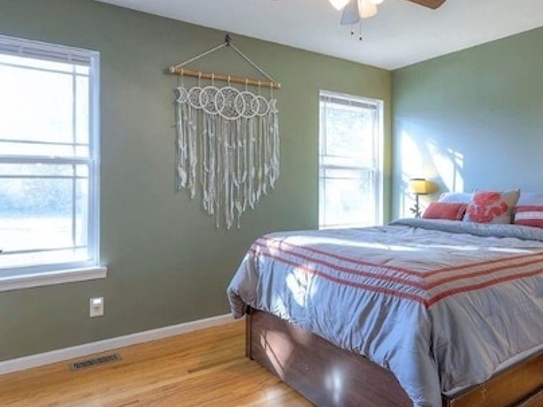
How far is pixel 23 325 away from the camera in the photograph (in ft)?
9.38

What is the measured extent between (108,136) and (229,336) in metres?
1.69

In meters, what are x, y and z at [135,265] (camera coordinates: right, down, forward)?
(-0.96, 0.44, 3.20)

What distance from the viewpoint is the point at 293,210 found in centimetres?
384

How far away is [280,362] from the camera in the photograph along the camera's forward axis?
2453mm

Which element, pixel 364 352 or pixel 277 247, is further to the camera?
pixel 277 247

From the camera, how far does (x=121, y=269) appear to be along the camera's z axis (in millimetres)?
3151

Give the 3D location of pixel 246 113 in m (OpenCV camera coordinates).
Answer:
(-0.19, -0.76, 3.52)

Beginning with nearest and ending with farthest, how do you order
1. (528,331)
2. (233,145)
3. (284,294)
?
(528,331)
(284,294)
(233,145)

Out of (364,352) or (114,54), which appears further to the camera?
(114,54)

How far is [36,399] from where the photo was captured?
8.02 feet

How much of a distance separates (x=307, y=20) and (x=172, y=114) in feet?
4.11

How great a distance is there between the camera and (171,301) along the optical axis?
3.33 metres

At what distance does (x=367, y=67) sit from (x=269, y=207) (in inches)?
72.7

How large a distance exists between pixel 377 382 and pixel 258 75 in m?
2.68

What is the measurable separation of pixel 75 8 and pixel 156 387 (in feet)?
8.06

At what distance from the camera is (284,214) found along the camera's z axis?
3798 mm

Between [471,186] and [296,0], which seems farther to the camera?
[471,186]

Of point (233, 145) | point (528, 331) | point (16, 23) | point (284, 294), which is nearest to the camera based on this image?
point (528, 331)

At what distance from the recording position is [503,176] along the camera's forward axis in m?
3.27

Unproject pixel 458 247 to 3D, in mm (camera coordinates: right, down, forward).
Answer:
(1014, 239, 2146)

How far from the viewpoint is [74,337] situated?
3013 millimetres

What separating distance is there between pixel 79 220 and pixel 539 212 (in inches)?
122
